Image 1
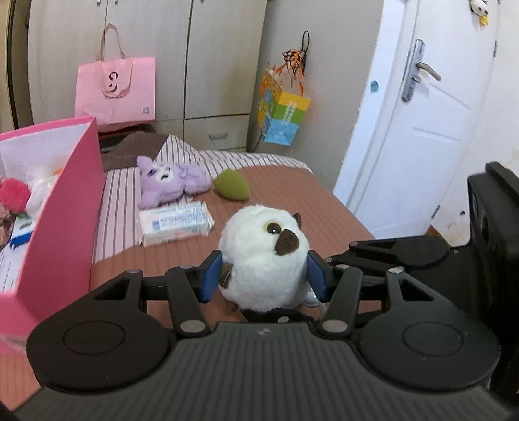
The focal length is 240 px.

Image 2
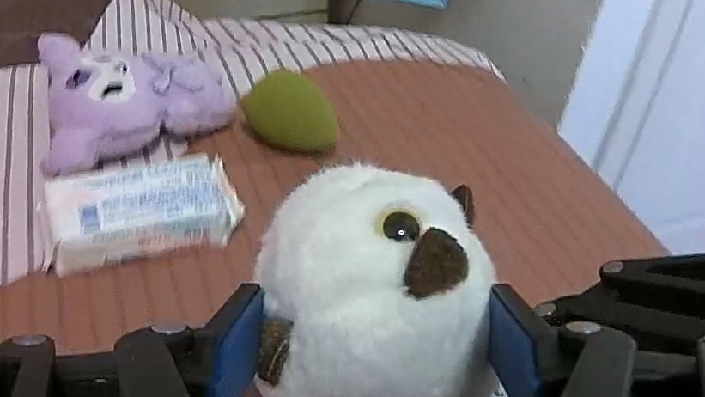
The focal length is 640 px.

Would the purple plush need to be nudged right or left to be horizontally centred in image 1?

right

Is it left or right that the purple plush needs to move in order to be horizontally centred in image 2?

right

